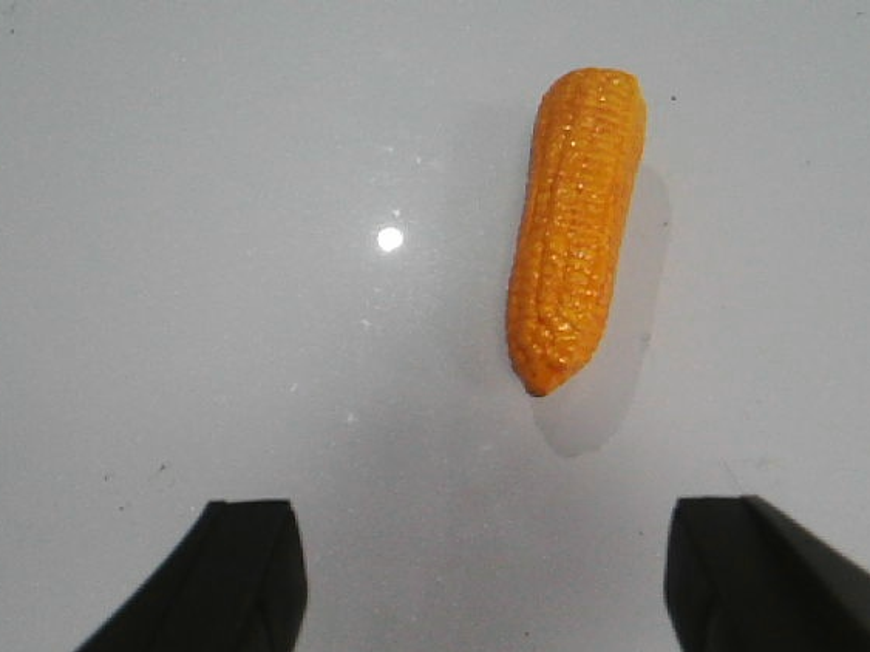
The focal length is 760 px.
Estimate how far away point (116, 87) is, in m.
0.39
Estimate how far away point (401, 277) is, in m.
0.33
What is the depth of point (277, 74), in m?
0.38
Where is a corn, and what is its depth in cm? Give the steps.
Position in the image: (589, 130)
Opposite edges: (547, 393), (599, 70)
Span in pixels = sqrt((599 - 547)^2 + (393 - 70)^2) = 327 px
Actual span ≈ 12.9 cm
Distance from the camera = focal length * actual span / span in pixels = 760 * 12.9 / 327 = 30.0 cm
